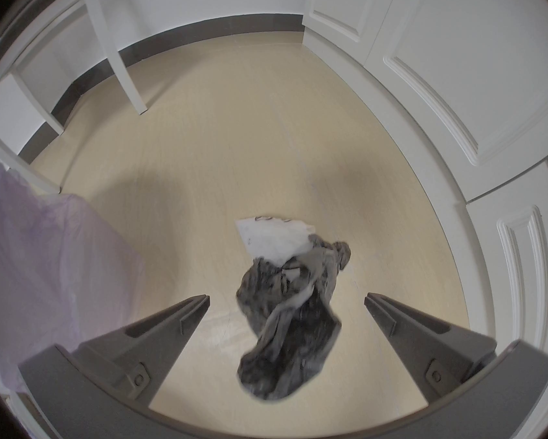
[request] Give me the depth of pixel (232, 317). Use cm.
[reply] ~21.5 centimetres
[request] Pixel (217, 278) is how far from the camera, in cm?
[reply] ~23.0 centimetres
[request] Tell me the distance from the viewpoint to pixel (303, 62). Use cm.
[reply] ~41.8 centimetres
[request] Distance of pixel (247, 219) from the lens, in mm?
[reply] ~223 millimetres
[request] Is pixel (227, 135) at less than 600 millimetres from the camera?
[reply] yes
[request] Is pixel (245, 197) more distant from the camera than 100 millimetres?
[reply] yes
